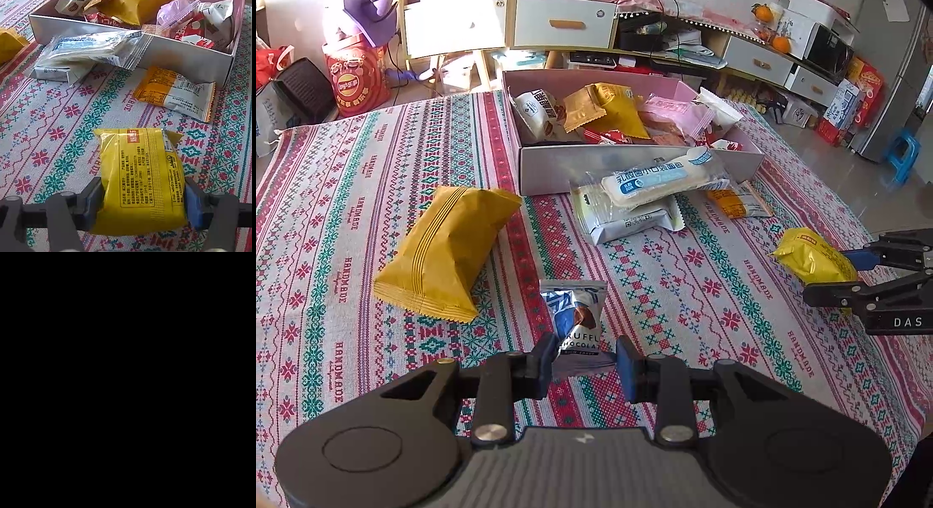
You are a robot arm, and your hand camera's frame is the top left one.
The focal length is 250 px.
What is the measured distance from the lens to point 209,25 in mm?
251

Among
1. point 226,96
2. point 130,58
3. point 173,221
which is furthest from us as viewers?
point 226,96

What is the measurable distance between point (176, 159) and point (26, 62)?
0.252m

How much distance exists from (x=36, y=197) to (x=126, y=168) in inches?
3.78

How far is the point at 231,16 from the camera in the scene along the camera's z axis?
0.236 meters

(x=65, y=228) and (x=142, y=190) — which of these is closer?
(x=65, y=228)

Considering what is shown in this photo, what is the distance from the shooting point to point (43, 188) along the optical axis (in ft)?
0.618

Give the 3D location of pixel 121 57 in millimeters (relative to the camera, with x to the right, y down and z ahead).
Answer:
(-4, -62, 218)

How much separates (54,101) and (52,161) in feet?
0.227

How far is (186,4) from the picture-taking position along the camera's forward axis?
23.8cm

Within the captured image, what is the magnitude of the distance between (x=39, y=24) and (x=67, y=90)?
0.110 m

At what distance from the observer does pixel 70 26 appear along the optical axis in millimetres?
267

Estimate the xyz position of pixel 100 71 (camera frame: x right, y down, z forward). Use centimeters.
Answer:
(-2.9, -5.9, 26.9)

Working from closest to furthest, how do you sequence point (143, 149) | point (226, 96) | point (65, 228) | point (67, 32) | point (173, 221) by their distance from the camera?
point (65, 228), point (173, 221), point (143, 149), point (226, 96), point (67, 32)

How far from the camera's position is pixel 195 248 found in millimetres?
153

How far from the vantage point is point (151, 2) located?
29.6cm

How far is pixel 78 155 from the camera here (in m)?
0.206

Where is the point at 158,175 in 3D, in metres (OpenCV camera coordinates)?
(0.017, 0.026, 0.128)

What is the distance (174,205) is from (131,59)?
0.139m

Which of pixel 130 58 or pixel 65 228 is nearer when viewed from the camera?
pixel 65 228

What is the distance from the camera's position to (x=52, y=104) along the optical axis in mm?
243

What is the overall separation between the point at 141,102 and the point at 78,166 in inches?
3.41

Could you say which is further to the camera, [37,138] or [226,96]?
[226,96]
